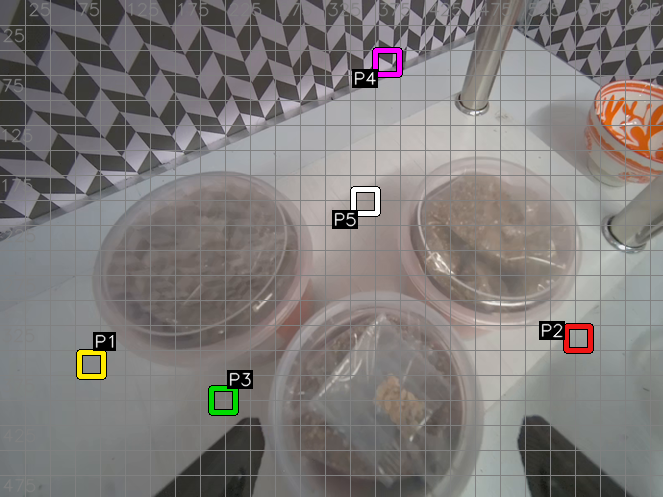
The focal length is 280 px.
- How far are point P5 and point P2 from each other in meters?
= 0.204
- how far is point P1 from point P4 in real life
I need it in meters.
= 0.416
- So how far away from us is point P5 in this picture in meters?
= 0.203
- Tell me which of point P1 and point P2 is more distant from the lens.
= point P2
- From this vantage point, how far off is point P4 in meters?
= 0.381
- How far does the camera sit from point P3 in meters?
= 0.148
